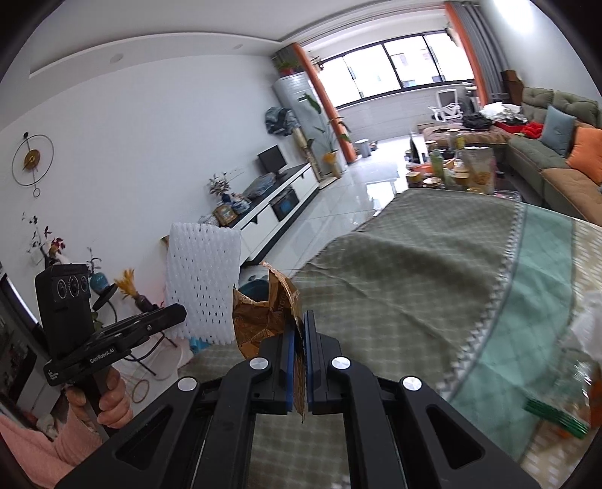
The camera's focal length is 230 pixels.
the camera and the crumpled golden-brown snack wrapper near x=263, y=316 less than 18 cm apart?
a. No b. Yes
b.
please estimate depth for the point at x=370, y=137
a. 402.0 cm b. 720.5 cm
a.
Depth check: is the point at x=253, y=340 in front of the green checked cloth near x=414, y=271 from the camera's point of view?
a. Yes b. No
a.
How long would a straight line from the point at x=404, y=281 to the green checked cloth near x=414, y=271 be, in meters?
0.015 m.
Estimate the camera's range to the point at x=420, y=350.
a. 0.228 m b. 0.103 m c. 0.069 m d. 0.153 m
d.
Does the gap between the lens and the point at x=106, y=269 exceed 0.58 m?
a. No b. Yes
b.
